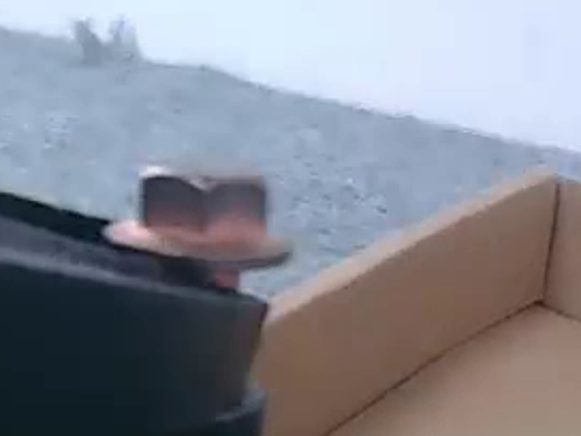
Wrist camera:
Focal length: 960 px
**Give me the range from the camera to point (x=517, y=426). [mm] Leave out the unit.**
232

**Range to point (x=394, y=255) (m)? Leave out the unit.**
0.225

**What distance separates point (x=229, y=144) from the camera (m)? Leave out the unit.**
0.391

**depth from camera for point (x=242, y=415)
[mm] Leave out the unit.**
108

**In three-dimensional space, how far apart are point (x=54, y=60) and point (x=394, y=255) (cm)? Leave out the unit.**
30.0

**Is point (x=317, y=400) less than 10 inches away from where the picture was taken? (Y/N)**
Y

